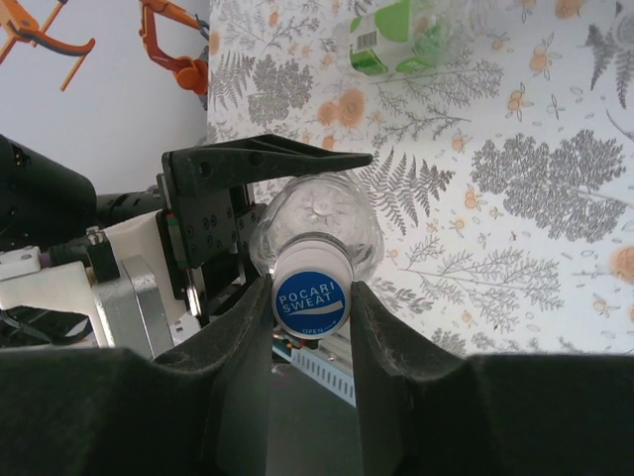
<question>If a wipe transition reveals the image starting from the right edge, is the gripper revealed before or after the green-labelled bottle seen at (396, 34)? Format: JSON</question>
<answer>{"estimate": "after"}</answer>
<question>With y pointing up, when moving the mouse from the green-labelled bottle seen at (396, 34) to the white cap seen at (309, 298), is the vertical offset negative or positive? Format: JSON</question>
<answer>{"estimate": "negative"}</answer>
